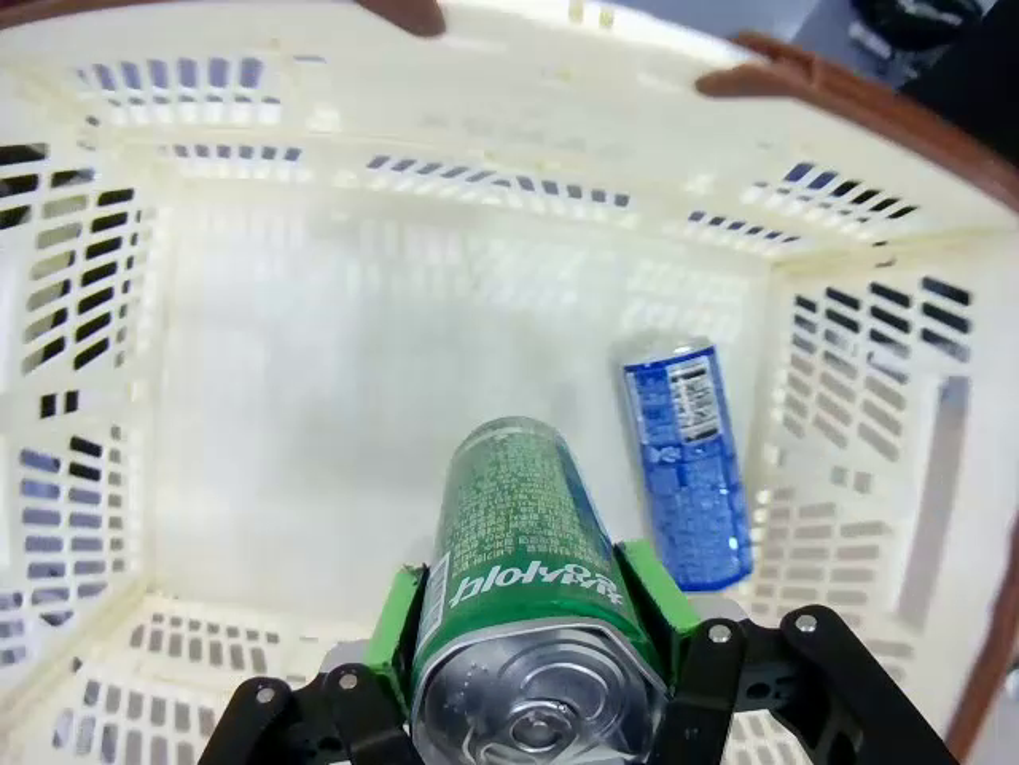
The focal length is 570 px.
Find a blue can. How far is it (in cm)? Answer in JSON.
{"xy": [677, 407], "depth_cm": 27.6}
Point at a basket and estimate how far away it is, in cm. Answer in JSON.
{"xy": [312, 238], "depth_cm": 27.9}
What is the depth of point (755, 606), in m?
0.313
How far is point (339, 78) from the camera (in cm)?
15.0
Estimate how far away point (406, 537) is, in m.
0.305
